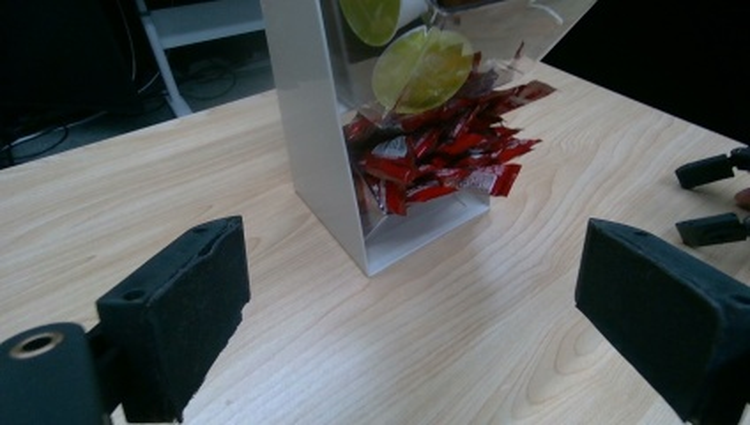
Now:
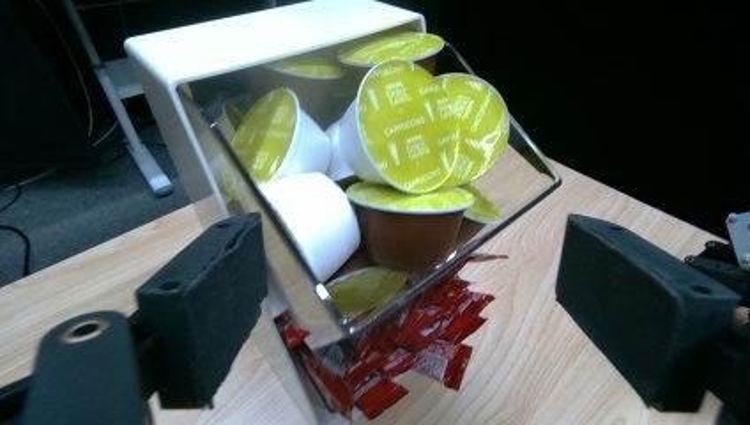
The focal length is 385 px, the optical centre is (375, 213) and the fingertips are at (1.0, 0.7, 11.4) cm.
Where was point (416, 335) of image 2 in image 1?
[468, 154]
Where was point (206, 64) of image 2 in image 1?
out of view
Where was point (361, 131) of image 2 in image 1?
out of view
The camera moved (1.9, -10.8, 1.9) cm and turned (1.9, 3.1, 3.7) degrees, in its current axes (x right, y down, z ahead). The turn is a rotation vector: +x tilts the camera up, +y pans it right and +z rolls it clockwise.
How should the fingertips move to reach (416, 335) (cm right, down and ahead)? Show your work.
Same point in image 1: (468, 154)
Lens distortion: small
With the camera's turn undone = (468, 154) rotated by (-1.9, -3.1, -3.7) degrees = (442, 162)
Parallax in y = 162 - 335 = -173 px
Pixels from centre = 162 - 213 = -51 px
Depth = (focal length * move down - pixels from centre * move ahead) / parallax = (385 * (-10.8) - (-51) * 1.9) / (-173) = (-4158 - (-96.9)) / (-173) = -4061.1 / (-173) = 23.5 cm
Right of the camera = (x - centre x) * depth / focal length = (416 - 375) * 23.5 / 385 = 2.5 cm
Down from the camera = (y - centre y) * depth / focal length = (335 - 213) * 23.5 / 385 = 7.4 cm
From the fingertips = (right, down, depth) - fingertips = (2.5, 7.4, 23.5) - (1.0, 0.7, 11.4) = (1.5, 6.7, 12.1) cm
If I closed now, would that point be between the fingertips? no
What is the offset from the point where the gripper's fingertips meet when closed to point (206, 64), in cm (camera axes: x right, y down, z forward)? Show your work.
Same point in image 1: out of view, so can't triangulate
Estimated depth ~ 15.5 cm
Right of the camera = (x - centre x) * depth / focal length = (206 - 375) * 15.5 / 385 = -6.8 cm
Down from the camera = (y - centre y) * depth / focal length = (64 - 213) * 15.5 / 385 = -6.0 cm
From the fingertips = (right, down, depth) - fingertips = (-6.8, -6.0, 15.5) - (1.0, 0.7, 11.4) = (-7.8, -6.7, 4.1) cm
If I closed now, would that point be between the fingertips? no
